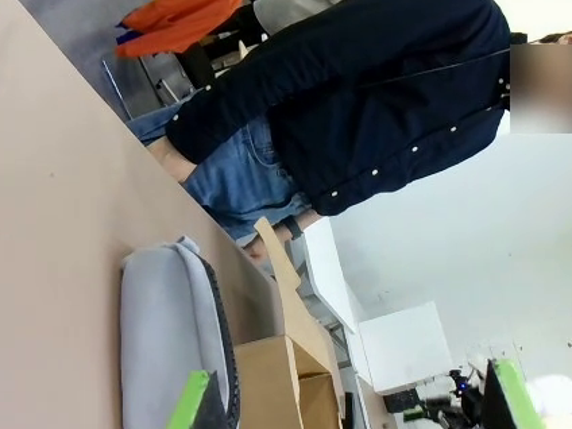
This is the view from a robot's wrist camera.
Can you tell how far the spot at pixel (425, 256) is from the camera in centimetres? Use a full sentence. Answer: By my estimate, the spot at pixel (425, 256) is 317 centimeters from the camera.
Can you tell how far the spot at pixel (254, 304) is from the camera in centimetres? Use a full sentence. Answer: By my estimate, the spot at pixel (254, 304) is 80 centimeters from the camera.
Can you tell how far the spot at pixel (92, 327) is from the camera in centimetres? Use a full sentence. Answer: By my estimate, the spot at pixel (92, 327) is 38 centimeters from the camera.
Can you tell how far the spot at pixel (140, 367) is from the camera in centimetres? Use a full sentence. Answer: By my estimate, the spot at pixel (140, 367) is 38 centimeters from the camera.
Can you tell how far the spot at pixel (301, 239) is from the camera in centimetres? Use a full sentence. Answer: By my estimate, the spot at pixel (301, 239) is 144 centimeters from the camera.
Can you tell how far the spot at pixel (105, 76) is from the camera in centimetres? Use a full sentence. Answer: By my estimate, the spot at pixel (105, 76) is 215 centimeters from the camera.
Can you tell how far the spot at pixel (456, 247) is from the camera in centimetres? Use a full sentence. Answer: The camera sees the spot at pixel (456, 247) at a depth of 313 centimeters.
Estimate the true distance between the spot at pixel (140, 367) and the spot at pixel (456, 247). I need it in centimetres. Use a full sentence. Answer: The vector from the spot at pixel (140, 367) to the spot at pixel (456, 247) has a length of 302 centimeters.
